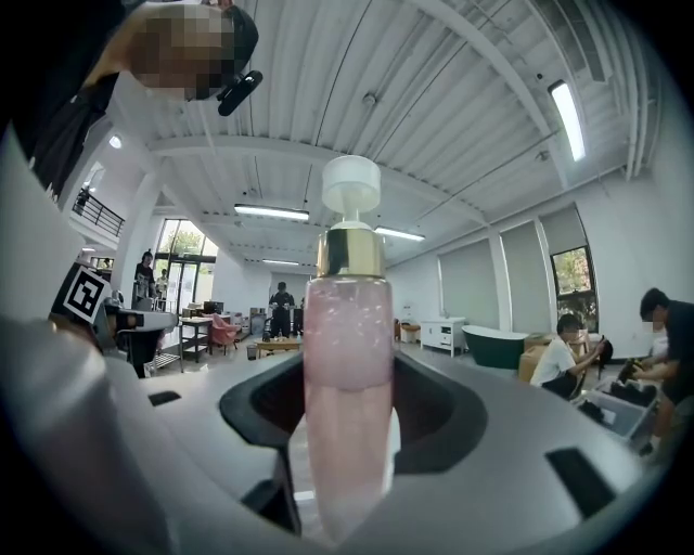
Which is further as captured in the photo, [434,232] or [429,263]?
[429,263]

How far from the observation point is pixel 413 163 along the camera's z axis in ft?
5.834

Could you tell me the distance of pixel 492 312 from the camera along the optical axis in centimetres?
276.3

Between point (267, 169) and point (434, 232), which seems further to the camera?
point (434, 232)

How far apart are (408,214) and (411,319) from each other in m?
3.309

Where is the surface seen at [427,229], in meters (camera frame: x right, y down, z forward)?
(1.765, -1.059, 3.562)

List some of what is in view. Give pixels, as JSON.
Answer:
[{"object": "bottle", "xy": [347, 348]}]

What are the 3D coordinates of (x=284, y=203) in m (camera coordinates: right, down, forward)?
(-1.183, -1.247, 2.609)

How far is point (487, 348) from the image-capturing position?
218.8 centimetres

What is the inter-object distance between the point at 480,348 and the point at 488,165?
2.905 metres

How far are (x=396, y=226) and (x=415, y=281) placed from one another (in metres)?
2.144

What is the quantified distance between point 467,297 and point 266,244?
18.331ft

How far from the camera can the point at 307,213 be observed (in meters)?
2.424

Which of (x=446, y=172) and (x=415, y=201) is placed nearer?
(x=446, y=172)

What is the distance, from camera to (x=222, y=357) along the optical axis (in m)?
2.647

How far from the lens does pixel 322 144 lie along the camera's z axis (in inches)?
61.11

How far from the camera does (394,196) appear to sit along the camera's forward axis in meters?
2.485

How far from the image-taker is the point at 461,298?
3.513m
